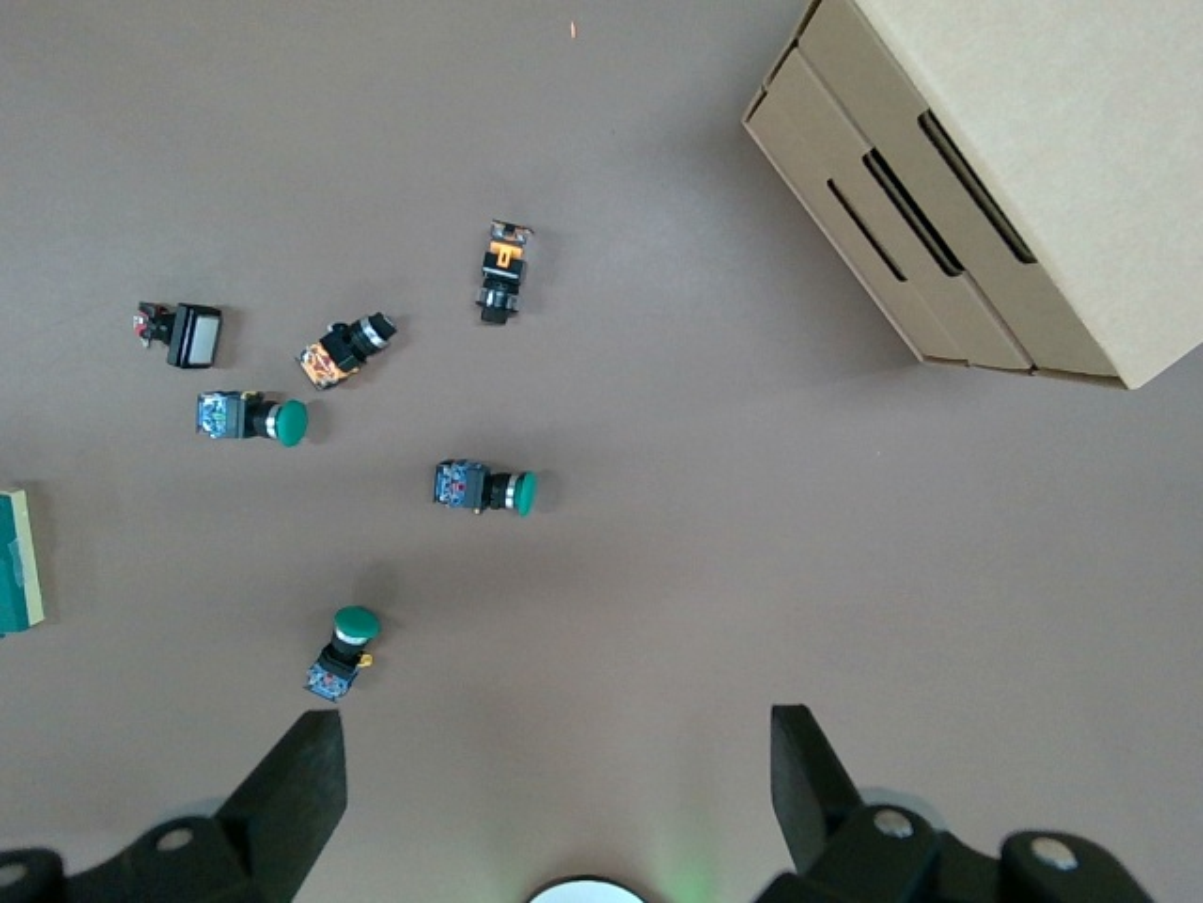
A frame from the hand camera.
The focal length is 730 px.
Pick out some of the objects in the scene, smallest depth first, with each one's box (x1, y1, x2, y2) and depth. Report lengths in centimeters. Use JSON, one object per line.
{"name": "beige drawer cabinet", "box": [744, 0, 1203, 388], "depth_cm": 32.6}
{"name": "teal box", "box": [0, 489, 45, 634], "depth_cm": 61.1}

